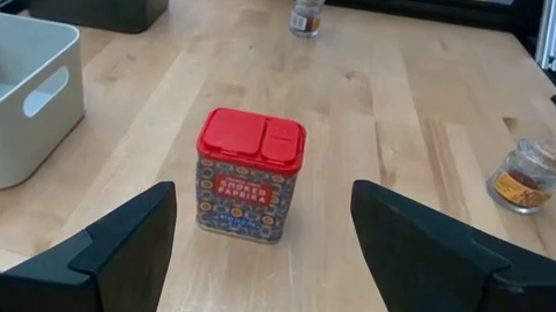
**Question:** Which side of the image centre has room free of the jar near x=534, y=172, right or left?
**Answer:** left

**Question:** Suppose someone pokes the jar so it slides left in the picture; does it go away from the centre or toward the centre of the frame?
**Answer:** toward the centre

